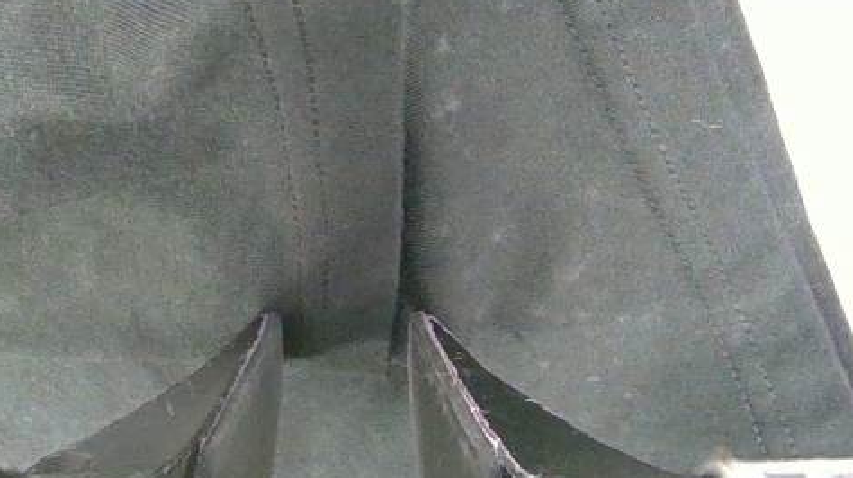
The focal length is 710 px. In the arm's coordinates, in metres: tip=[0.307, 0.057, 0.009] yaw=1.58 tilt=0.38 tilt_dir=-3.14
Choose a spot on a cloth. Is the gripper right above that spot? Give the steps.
Cloth: pixel (128, 79)
Going straight down, the gripper lands at: (342, 333)
Offset right in the image: about -0.033 m
Offset up in the image: about 0.057 m
Image right, in the arm's axes = (cos(yaw), sin(yaw)) = (cos(1.58), sin(1.58)) = (-0.009, 1.000)
Image up, in the arm's axes = (-sin(yaw), cos(yaw)) = (-1.000, -0.009)
Move = offset right * image right + offset up * image up = -0.033 * (-0.009, 1.000) + 0.057 * (-1.000, -0.009) = (-0.057, -0.034) m
Goal = tip + move = (0.307, 0.057) + (-0.057, -0.034) = (0.250, 0.023) m
Length of the move = sqrt((-0.057)^2 + (-0.034)^2) = 0.066 m
Lined up (within 0.02 m)? 0.066 >= 0.02, so no
